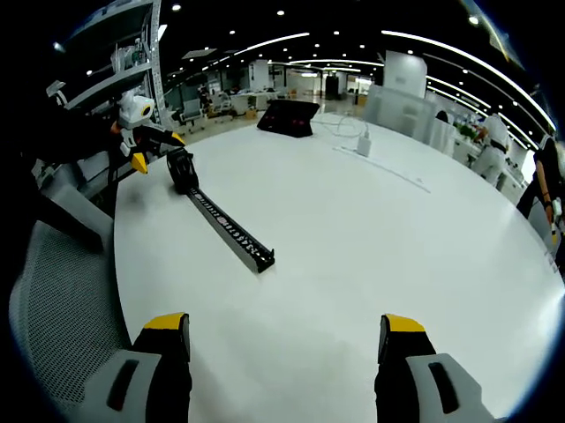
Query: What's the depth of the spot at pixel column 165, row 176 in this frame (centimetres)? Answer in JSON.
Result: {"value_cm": 41.6}
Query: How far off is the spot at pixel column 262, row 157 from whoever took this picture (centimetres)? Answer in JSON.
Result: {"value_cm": 43.0}
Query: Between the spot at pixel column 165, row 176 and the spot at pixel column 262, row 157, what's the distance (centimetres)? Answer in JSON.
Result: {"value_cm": 26.8}
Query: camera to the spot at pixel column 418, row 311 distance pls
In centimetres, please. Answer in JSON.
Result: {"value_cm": 15.3}
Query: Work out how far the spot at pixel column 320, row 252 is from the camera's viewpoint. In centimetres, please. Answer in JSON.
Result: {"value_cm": 22.2}
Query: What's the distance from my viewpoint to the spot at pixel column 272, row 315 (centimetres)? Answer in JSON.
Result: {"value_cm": 16.7}
